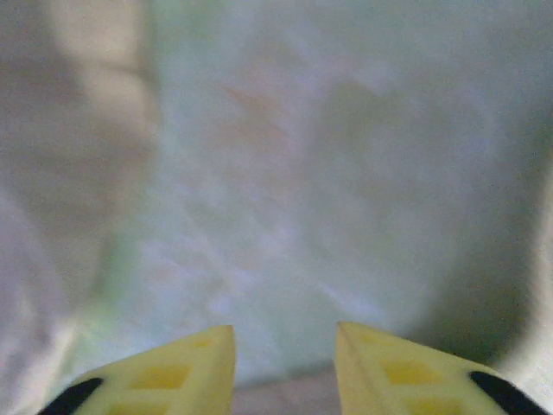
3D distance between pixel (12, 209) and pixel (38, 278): 5.4 centimeters
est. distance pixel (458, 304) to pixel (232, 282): 10.2 centimeters
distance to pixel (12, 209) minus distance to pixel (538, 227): 13.4 centimeters
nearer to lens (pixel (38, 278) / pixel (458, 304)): pixel (458, 304)
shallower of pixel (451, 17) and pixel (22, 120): pixel (451, 17)
